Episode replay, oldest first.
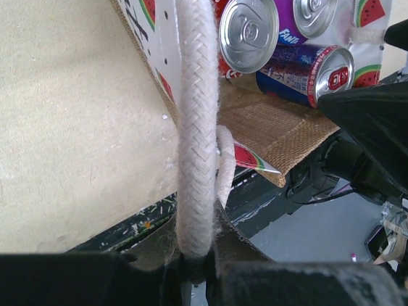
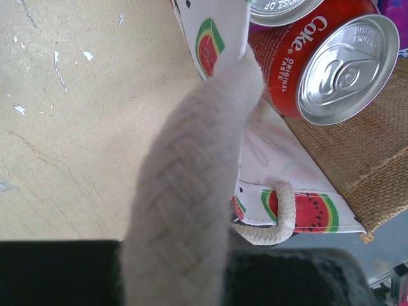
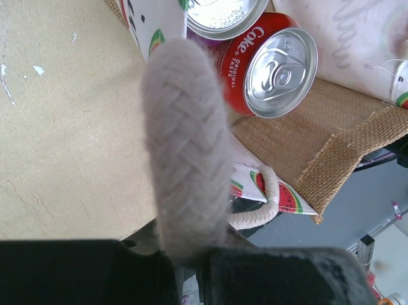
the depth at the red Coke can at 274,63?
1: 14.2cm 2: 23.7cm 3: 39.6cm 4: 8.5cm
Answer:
1
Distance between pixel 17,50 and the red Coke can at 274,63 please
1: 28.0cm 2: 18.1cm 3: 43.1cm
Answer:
2
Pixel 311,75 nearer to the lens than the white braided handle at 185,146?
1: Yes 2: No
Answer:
2
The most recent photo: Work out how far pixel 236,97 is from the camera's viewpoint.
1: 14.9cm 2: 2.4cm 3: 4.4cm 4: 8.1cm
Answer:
1
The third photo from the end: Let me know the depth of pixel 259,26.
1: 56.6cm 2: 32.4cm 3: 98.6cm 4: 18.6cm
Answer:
4
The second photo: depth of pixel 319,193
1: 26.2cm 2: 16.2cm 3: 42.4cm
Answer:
2
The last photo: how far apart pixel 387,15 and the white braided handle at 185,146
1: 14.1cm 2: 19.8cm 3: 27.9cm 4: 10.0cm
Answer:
2
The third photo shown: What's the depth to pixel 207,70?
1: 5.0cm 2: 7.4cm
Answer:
2
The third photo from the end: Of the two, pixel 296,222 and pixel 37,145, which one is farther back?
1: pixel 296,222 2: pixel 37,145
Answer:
1
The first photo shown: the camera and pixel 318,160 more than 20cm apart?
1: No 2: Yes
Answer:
2
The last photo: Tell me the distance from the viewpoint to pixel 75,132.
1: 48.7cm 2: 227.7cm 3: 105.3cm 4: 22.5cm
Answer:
4
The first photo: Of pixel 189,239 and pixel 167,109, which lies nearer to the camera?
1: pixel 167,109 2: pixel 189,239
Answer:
2
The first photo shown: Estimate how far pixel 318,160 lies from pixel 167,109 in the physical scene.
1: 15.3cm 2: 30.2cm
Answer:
2
